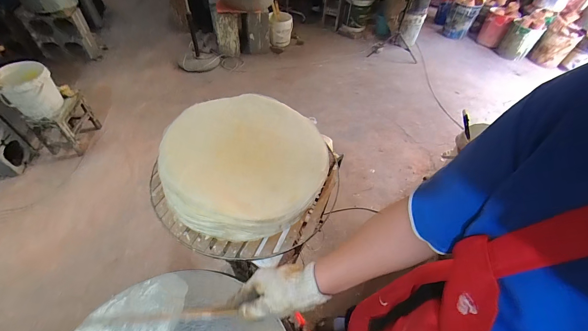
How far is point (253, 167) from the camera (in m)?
0.62
